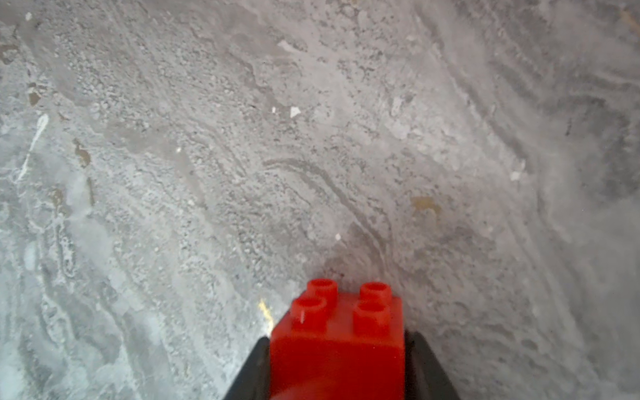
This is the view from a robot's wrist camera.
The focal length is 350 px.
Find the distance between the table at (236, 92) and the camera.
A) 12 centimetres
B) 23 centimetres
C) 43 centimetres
A
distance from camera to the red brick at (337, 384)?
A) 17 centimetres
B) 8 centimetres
B
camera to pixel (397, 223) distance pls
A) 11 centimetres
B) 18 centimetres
A
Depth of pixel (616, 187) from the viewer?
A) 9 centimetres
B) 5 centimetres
A
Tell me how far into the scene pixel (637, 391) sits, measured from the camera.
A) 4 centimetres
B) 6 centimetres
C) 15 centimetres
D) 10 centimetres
D
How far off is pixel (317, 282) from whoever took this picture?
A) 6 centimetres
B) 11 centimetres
B
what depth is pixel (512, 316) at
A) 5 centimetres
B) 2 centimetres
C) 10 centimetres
C
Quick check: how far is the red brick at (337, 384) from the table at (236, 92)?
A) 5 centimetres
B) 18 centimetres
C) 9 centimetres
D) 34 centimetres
C
